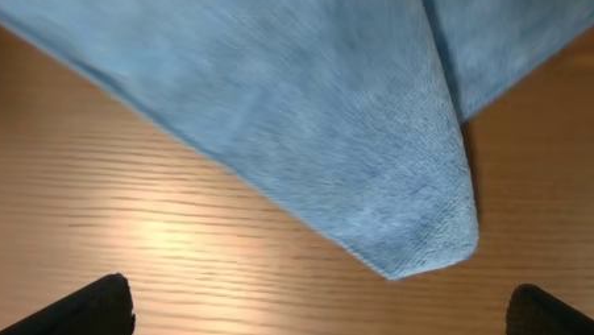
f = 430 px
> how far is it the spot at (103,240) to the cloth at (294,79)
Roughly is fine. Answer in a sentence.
As the crow flies, the spot at (103,240) to the cloth at (294,79) is 13cm.
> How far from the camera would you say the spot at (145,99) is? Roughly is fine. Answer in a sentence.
The spot at (145,99) is at a depth of 21cm.
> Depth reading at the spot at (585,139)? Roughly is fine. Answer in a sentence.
Seen from the camera, the spot at (585,139) lies at a depth of 20cm.
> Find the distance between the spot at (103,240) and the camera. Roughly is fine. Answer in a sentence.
The spot at (103,240) lies at roughly 23cm from the camera.
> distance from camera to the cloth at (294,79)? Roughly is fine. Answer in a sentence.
In this image, the depth of the cloth at (294,79) is roughly 20cm.
